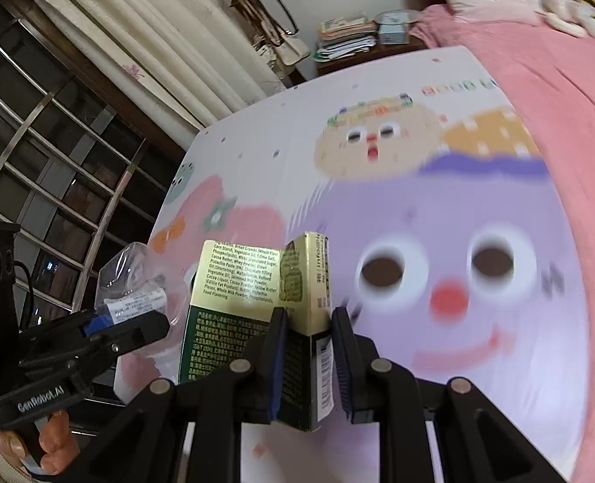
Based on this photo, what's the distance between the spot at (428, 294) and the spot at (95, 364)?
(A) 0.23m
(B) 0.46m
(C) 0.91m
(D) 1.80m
A
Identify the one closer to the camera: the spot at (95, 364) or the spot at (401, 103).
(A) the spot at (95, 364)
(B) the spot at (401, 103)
A
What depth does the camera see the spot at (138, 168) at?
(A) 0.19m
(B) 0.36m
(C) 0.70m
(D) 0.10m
C
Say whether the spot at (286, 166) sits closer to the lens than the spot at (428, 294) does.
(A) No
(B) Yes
A
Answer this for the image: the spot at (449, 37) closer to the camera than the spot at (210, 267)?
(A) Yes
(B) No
B
